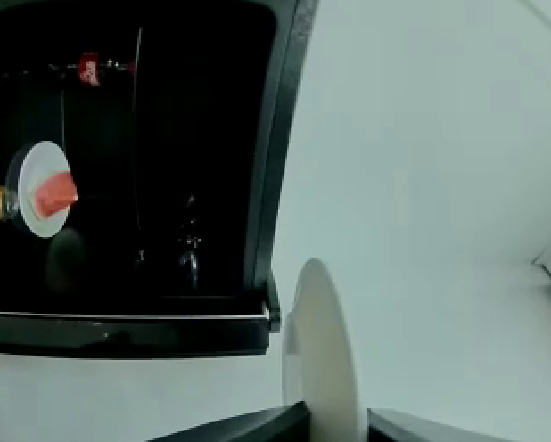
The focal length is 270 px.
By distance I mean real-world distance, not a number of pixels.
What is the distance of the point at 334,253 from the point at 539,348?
3.350 feet

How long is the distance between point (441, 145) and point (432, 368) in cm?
68.2

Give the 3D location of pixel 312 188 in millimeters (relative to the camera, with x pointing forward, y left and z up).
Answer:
(747, -101, 93)

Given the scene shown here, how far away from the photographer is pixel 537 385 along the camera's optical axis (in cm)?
59.8

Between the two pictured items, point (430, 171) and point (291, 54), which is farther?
point (430, 171)

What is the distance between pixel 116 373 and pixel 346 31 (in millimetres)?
926

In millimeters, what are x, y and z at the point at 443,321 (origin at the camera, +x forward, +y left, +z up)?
(784, -589, -342)

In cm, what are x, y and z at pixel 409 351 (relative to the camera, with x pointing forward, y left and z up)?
(68.4, -40.2, -39.3)

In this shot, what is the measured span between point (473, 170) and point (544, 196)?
50.6 centimetres

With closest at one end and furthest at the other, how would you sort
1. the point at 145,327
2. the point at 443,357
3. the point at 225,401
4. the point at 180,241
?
the point at 145,327, the point at 180,241, the point at 225,401, the point at 443,357

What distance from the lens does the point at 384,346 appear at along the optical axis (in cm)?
69.2

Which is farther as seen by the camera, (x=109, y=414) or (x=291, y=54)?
(x=109, y=414)

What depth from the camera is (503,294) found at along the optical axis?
3.039ft

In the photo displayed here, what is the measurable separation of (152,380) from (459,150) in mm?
1044

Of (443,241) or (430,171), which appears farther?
(443,241)

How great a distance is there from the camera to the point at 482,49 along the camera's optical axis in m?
0.522

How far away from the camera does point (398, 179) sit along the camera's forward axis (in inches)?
29.55

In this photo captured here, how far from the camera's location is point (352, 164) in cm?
71.4

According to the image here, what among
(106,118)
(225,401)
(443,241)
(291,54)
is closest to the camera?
(291,54)

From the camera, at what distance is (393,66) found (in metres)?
0.570

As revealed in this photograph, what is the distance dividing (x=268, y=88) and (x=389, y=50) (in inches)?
18.71

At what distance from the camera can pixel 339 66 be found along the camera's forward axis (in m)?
0.571

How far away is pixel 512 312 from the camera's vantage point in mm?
858
